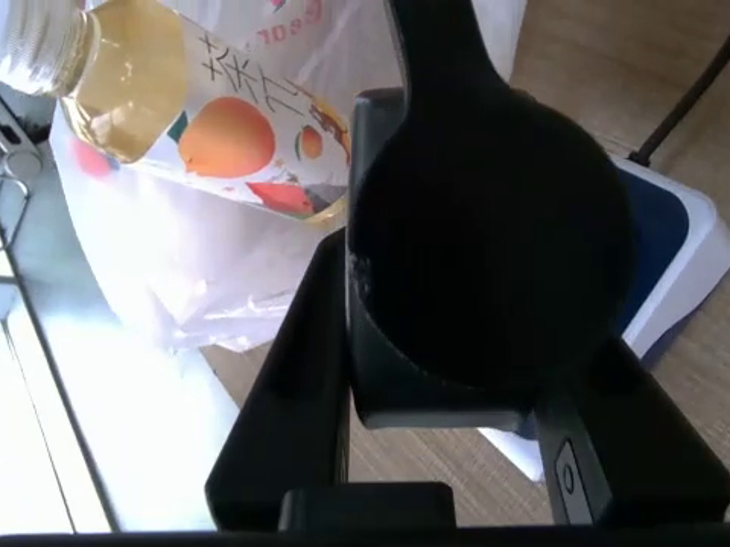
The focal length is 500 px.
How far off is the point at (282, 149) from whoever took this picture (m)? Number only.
0.235
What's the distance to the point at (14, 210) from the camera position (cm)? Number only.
281.3
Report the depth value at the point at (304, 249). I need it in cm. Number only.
28.2
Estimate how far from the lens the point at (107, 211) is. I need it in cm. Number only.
28.2
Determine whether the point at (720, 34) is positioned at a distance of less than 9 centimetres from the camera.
No
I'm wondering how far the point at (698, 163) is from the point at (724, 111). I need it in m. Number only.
0.021
